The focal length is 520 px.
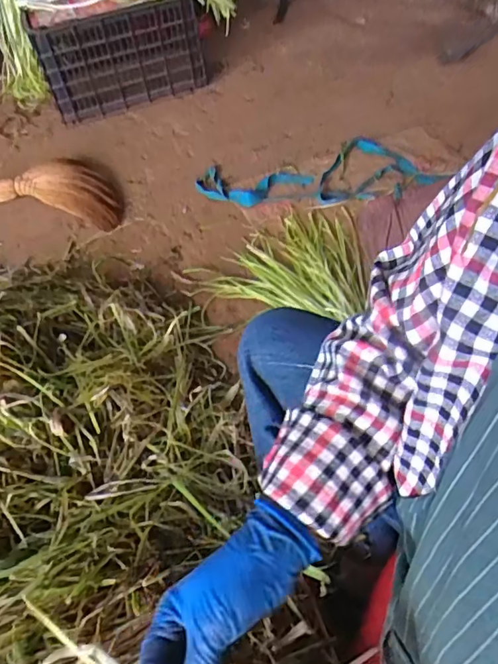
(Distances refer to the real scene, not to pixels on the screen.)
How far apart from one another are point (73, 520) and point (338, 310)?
594 mm

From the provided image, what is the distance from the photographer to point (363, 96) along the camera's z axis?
5.021ft

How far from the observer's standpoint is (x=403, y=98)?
1.488 m

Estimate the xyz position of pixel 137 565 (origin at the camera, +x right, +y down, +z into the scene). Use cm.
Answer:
(-12.1, 25.3, 55.9)

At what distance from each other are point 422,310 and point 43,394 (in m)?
0.648

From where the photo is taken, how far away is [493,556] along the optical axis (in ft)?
0.897

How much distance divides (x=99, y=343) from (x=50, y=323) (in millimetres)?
93

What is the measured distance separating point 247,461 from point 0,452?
37.8cm

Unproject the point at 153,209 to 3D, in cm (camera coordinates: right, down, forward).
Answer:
(-23.7, -30.4, 127.5)

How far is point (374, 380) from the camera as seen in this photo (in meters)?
0.398

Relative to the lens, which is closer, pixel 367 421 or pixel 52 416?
pixel 367 421

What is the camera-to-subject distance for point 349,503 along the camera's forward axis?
36.9cm

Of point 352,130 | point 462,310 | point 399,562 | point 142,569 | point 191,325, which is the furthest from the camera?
point 352,130

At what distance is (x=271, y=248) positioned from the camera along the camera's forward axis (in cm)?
114.9

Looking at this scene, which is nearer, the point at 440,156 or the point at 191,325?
the point at 191,325

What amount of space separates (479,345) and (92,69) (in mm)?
1529

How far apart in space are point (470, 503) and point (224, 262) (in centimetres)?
91.8

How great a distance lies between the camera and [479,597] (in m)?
0.282

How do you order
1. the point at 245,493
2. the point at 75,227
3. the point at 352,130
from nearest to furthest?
the point at 245,493 < the point at 75,227 < the point at 352,130

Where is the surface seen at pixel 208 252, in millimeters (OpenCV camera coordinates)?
(-93, -182, 1178)

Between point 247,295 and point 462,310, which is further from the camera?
point 247,295

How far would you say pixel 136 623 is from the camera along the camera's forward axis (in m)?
0.495

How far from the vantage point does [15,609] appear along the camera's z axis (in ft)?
1.733
